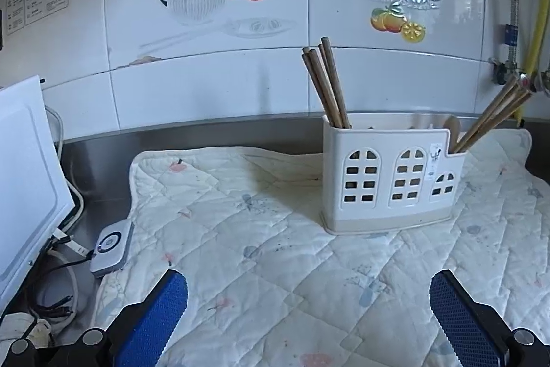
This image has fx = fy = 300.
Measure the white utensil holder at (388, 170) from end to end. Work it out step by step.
True size ≈ 15.6 cm
Endpoints: (394, 113), (394, 229)
Size in pixels = 229 − 113 = 116 px
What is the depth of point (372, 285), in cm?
31.1
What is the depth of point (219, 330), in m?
0.257
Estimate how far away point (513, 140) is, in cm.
52.4
